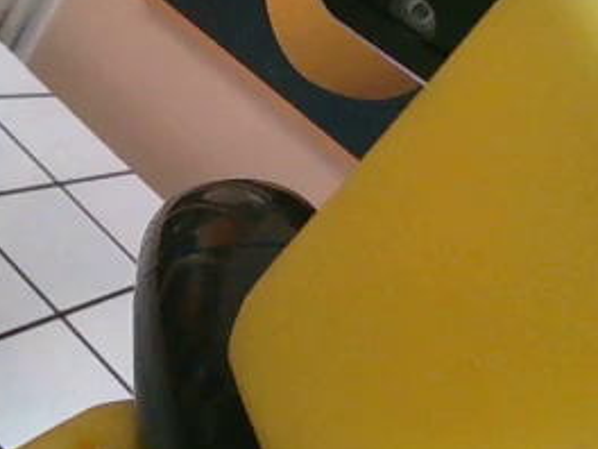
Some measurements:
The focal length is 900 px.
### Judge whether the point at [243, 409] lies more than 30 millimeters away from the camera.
Yes.

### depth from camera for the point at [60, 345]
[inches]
19.4 inches.

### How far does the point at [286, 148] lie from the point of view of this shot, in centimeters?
72.2 centimeters.

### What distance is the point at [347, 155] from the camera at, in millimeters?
707 millimeters.

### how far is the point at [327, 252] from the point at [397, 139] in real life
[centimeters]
0.9 centimeters.

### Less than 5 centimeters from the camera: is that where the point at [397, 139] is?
No.

